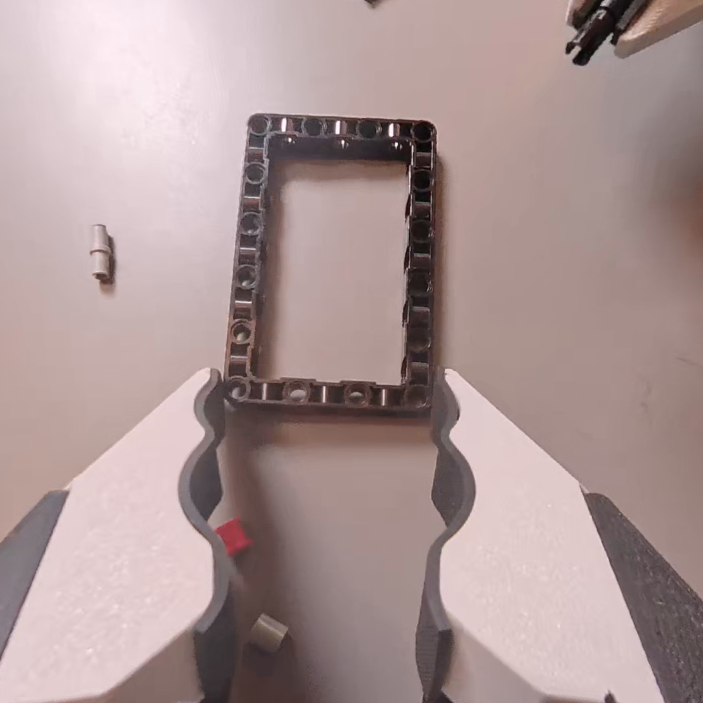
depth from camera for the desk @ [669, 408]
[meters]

About 0.153 meters

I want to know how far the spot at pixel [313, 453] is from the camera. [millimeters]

About 150 millimeters

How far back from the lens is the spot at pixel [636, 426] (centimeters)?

About 15.1 centimeters

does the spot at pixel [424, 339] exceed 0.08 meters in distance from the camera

Yes

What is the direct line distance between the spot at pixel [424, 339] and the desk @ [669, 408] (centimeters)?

About 6.9 centimeters

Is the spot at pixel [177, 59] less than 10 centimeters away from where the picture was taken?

No

